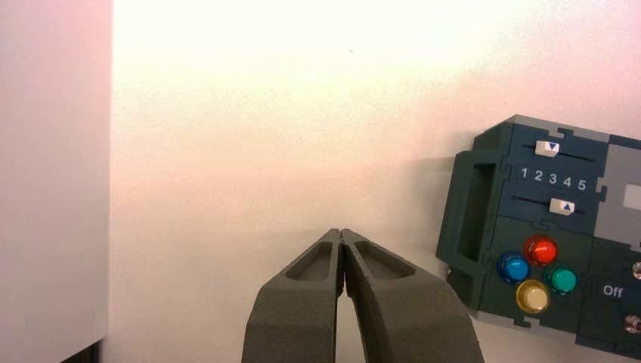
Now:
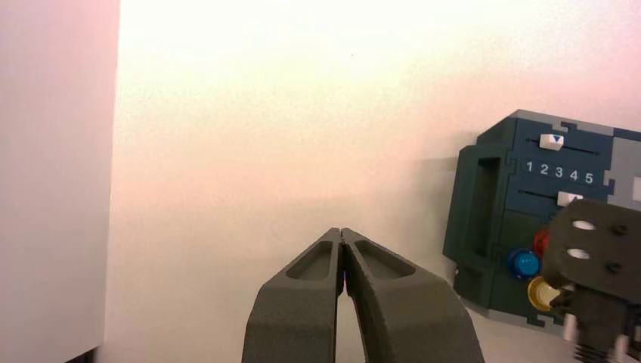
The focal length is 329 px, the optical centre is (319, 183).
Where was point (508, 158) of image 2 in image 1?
[503, 164]
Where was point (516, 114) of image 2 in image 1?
[513, 119]
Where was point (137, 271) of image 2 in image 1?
[137, 267]
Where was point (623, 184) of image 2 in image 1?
[614, 191]
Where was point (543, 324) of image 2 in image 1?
[529, 326]
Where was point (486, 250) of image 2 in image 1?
[478, 254]
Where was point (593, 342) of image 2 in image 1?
moved
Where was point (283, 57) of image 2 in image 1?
[281, 52]
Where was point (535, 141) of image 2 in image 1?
[531, 147]
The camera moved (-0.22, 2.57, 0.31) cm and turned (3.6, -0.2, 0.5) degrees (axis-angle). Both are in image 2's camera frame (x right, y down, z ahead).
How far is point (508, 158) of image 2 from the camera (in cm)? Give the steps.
Same point in image 1: (503, 164)
Lens distortion: small
Without the rotation = (503, 164) rotated by (-3.6, 0.2, -0.5) degrees = (504, 183)
Shift in y = 183 - 158 = 25 px
Pixels from centre = 183 - 183 = 0 px
Depth = (focal length * move down - pixels from centre * move ahead) / shift = (329 * 2.57 - 0 * 0.31) / 25 = (845.53 - 0) / 25 = 845.53 / 25 = 33.8 cm
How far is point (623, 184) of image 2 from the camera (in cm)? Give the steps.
Same point in image 1: (614, 191)
Lens distortion: small
Without the rotation = (614, 191) rotated by (-3.6, 0.2, -0.5) degrees = (617, 209)
Shift in y = 209 - 184 = 25 px
Pixels from centre = 209 - 183 = 26 px
Depth = (focal length * move down - pixels from centre * move ahead) / shift = (329 * 2.57 - 26 * 0.31) / 25 = (845.53 - 8.06) / 25 = 837.47 / 25 = 33.5 cm
